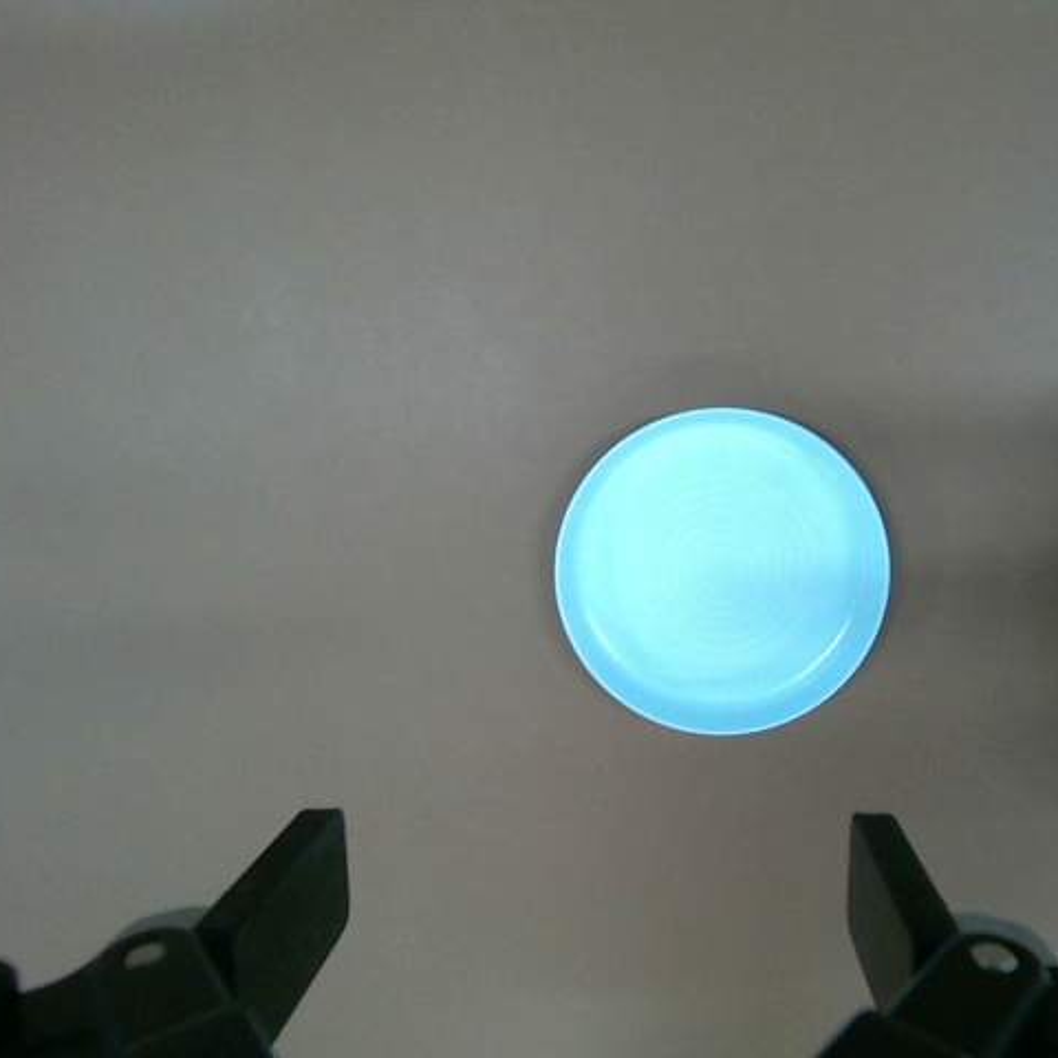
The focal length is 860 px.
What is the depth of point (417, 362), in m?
0.485
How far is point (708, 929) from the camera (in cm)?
53.4
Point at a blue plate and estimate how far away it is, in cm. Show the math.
Location: (724, 541)
Edge pixels: (556, 571), (889, 571)
Size in the image = 889 - 556 = 333 px
Actual size ~ 18.6 cm
Distance from the camera = focal length * actual size / size in the image = 860 * 18.6 / 333 = 48.0 cm
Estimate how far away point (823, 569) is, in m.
0.487
